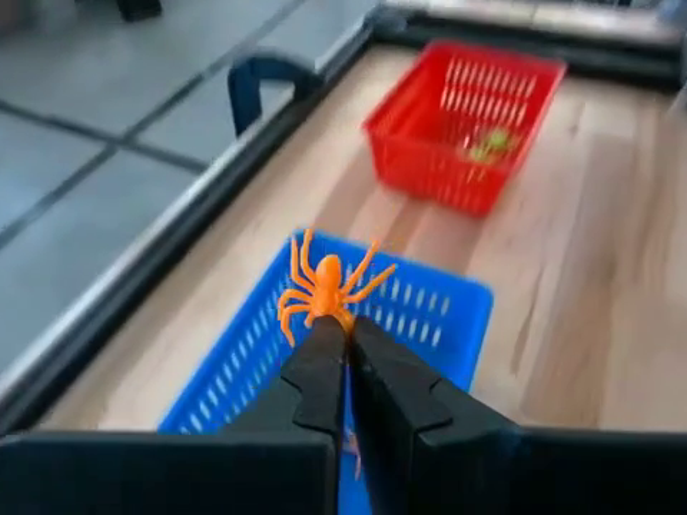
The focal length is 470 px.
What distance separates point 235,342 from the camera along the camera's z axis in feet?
0.75

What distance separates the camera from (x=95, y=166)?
181.2 centimetres

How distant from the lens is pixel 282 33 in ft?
8.53

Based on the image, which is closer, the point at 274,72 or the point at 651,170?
the point at 651,170

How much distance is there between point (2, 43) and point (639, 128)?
3.41 metres

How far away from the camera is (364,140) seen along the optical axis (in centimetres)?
42.4

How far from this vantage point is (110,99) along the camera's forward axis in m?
2.16

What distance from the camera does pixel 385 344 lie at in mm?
90

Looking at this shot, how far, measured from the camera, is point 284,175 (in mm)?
393

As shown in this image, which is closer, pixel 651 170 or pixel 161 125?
pixel 651 170

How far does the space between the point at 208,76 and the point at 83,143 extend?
28.14 inches

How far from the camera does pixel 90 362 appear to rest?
27.3 cm

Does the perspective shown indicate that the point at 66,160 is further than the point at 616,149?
Yes

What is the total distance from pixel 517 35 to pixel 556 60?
67 millimetres

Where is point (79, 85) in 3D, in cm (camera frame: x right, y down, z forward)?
(-135.4, -88.6, 226.7)

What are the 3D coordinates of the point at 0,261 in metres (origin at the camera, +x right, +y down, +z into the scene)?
(-1.163, 0.012, 1.473)

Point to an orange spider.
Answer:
[327,286]

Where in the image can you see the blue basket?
(252,362)

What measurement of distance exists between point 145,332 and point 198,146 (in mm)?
1737
